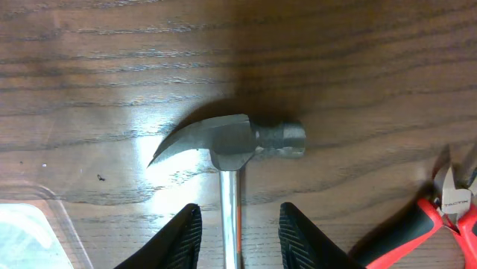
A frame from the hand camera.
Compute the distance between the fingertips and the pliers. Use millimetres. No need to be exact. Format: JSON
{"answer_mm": 103}
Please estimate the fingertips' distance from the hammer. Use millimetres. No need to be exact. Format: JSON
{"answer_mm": 33}
